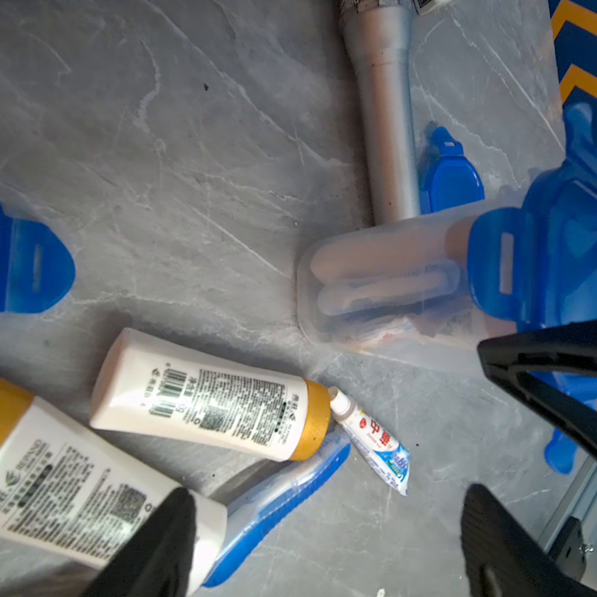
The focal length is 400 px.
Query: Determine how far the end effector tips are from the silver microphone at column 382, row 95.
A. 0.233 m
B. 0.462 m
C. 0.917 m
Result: A
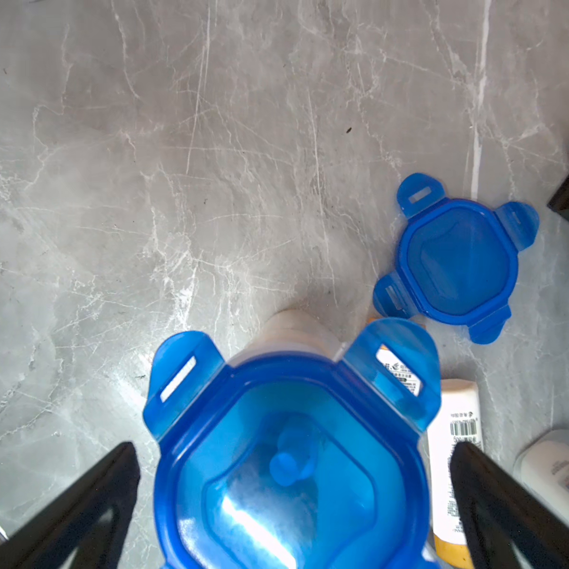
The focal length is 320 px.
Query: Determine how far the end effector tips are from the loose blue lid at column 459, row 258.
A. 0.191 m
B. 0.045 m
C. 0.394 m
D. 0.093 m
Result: A
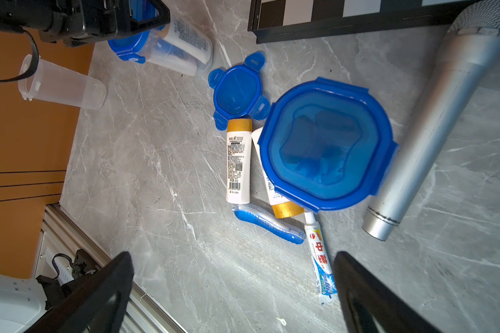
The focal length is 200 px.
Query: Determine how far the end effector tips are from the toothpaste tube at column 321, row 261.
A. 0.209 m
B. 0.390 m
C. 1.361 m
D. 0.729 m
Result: A
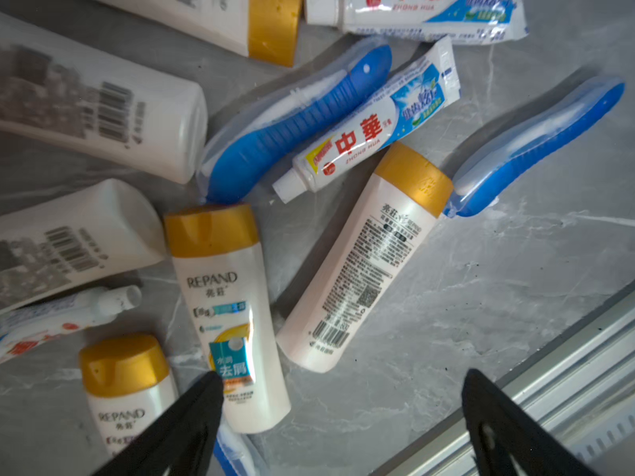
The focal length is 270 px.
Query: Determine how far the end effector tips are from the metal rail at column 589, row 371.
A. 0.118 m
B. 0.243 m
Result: B
